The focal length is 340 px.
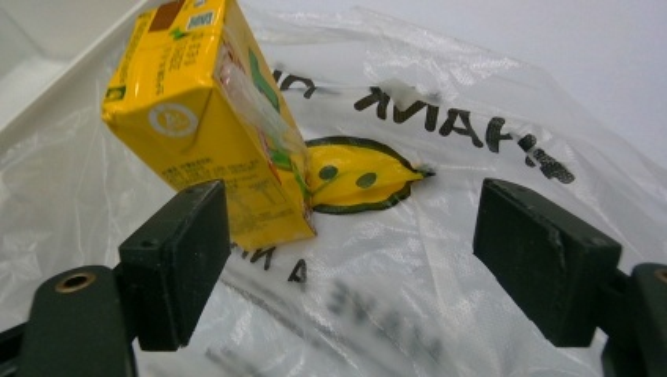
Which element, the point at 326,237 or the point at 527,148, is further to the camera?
the point at 326,237

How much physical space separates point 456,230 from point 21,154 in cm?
21.7

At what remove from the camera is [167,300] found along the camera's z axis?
0.066 meters

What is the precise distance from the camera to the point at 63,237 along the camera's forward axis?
178 mm

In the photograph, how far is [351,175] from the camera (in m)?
0.199

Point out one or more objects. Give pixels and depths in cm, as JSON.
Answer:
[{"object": "bag", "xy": [441, 132], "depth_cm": 18.4}, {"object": "carton", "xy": [205, 118], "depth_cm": 10.9}]

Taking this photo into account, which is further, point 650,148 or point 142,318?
point 650,148

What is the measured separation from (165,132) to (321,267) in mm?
99

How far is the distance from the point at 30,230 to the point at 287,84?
0.517 feet

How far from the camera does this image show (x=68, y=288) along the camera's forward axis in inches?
2.42

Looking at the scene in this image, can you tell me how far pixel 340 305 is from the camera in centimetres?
16.1

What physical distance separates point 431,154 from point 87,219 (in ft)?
0.642

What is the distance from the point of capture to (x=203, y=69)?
103mm

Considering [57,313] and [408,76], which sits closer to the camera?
[57,313]

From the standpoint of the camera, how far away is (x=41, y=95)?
179 mm

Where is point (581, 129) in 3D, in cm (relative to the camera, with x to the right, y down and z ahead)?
(11.8, -2.8, 16.1)

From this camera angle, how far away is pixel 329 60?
0.201 meters

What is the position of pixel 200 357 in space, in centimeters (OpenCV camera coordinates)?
(-6.4, 8.2, 16.3)
